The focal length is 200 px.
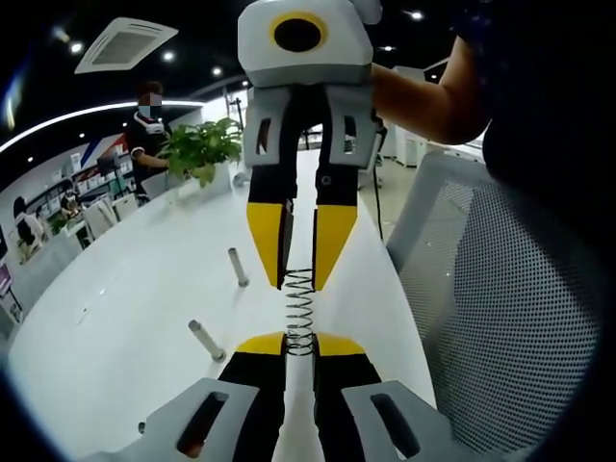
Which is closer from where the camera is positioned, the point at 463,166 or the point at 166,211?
the point at 463,166

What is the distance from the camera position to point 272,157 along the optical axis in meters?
0.117

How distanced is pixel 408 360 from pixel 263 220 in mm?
179

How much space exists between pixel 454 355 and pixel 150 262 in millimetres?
553

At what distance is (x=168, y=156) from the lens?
0.606 metres

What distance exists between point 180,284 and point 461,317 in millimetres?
397

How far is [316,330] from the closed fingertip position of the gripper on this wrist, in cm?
9.2

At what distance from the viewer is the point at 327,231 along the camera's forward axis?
123 mm

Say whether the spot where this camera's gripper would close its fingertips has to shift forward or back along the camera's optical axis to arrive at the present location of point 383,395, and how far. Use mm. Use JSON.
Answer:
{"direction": "back", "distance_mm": 66}

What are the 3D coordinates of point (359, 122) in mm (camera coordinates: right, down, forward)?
(32, -67, 101)

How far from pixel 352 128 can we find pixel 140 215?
1.049 meters

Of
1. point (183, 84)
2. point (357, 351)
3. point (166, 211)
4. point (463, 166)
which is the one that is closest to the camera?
point (357, 351)

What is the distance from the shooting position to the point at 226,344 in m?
0.189

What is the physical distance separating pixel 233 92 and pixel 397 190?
4.314 metres

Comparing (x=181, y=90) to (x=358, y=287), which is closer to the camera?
(x=358, y=287)

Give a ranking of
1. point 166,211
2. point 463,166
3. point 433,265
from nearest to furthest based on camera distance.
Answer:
point 463,166
point 433,265
point 166,211

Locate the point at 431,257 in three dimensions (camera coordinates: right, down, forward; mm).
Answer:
(171, 25, 233)

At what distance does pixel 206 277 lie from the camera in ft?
0.970

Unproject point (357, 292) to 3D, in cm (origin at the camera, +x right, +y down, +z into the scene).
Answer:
(6.6, 6.6, 23.9)

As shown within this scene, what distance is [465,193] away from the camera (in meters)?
0.181

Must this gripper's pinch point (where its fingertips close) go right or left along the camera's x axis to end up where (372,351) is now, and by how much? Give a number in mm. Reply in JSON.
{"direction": "right", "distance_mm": 63}

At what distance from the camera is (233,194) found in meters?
0.714

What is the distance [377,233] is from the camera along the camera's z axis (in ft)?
1.160

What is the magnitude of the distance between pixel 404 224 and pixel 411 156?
15.014ft

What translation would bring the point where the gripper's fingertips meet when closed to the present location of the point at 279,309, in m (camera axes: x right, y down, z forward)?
(-0.032, 0.025, 0.114)

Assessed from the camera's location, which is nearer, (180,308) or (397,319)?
(397,319)

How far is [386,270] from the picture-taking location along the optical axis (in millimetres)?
265
